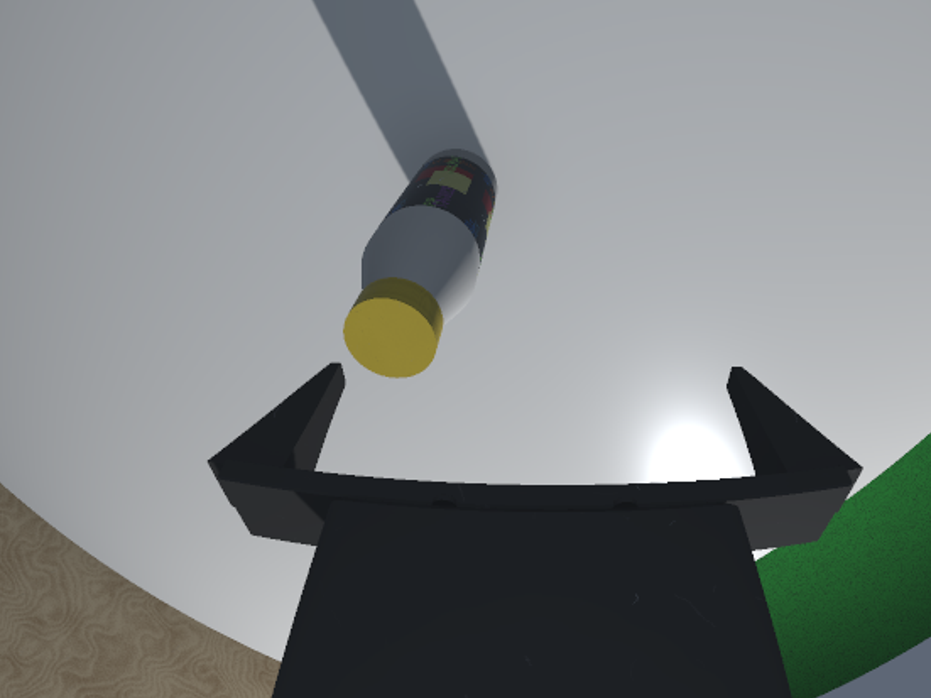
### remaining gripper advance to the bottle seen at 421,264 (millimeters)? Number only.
43

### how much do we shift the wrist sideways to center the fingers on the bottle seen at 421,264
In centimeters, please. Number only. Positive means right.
-4

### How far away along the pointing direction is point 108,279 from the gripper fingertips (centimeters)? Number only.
16

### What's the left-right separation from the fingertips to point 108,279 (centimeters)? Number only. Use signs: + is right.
-32

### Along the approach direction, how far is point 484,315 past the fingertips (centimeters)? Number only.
16

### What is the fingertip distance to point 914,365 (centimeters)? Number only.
36

